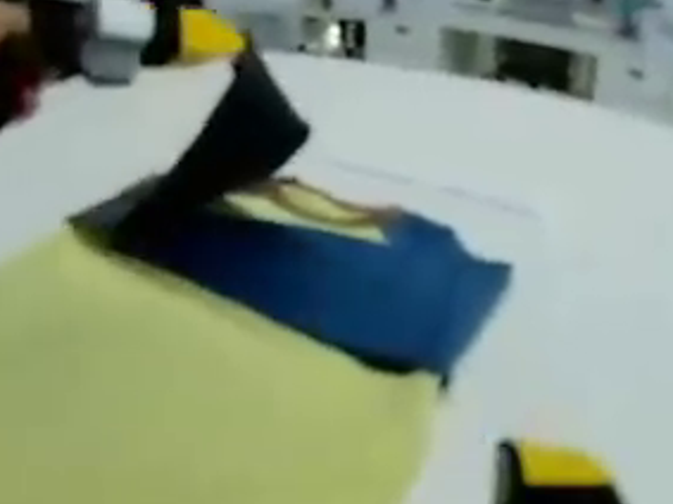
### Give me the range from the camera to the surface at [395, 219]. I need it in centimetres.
46 cm or so.

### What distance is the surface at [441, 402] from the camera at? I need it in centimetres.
Its depth is about 28 cm.

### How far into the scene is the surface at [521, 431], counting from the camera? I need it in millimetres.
The surface at [521, 431] sits about 262 mm away.

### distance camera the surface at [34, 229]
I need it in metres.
Close to 0.41 m.

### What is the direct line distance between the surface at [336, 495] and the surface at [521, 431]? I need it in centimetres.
About 11 cm, straight-line.

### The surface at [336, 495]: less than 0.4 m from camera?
Yes.

